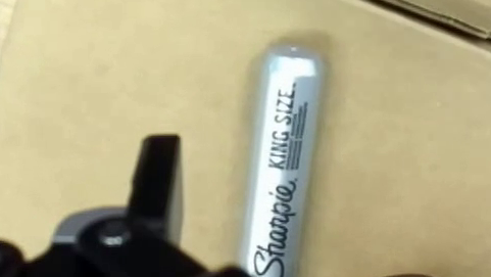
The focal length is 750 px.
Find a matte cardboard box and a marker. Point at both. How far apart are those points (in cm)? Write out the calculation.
Matte cardboard box: pixel (119, 43), depth ≈ 24.6 cm
Marker: pixel (281, 177), depth ≈ 24.5 cm
Difference in the image plane ≈ 6.9 cm
Depth difference = 24.6 − 24.5 = 0.1 cm
Straight-line distance = √(difference in the image plane² + depth difference²) = √(6.9² + 0.1²) = 6.9 cm
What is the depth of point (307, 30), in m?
0.25
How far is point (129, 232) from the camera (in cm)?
11.6
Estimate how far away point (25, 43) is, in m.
0.25
